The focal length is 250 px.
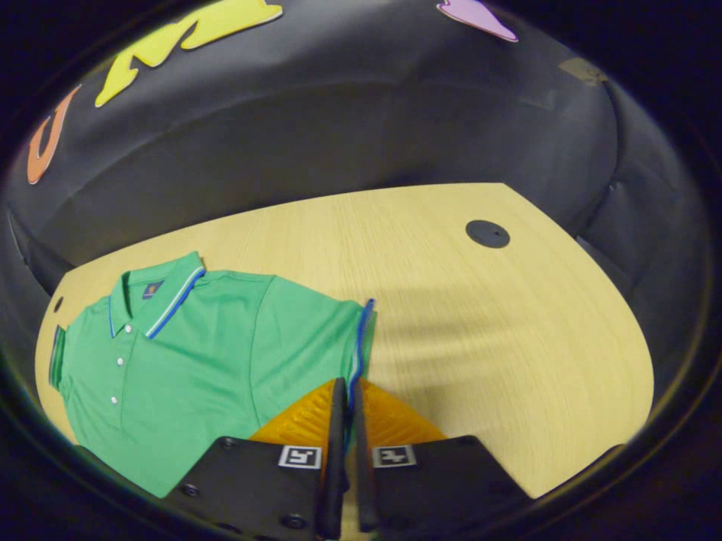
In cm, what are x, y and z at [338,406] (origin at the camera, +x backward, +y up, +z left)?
(-10.1, -7.5, 1.0)

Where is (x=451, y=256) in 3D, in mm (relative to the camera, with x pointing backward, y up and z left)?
(-228, 16, -90)

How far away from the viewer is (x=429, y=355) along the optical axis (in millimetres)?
153

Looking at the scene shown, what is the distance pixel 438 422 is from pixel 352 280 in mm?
147

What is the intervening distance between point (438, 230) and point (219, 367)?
0.263m

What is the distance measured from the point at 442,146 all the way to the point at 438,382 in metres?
0.343

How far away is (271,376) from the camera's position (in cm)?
14.6

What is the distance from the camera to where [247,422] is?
114mm

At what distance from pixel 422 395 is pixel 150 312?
277mm

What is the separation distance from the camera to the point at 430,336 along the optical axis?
0.164 m

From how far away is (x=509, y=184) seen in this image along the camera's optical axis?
362mm

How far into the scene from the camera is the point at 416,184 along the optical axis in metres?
0.360

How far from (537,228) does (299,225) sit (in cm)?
31.5

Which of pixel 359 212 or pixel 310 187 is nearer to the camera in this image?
pixel 359 212

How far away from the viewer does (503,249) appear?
230mm

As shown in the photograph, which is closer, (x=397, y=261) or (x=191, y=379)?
(x=191, y=379)

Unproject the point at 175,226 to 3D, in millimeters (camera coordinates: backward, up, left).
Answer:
(-327, 91, 322)

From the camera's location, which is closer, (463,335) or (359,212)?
(463,335)

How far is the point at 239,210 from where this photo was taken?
13.47 inches

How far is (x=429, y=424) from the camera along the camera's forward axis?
8.4 cm

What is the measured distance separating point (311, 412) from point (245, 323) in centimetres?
11.7

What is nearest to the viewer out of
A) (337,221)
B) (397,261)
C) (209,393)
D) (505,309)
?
(209,393)

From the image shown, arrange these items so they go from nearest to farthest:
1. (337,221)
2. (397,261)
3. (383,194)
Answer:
1. (397,261)
2. (337,221)
3. (383,194)
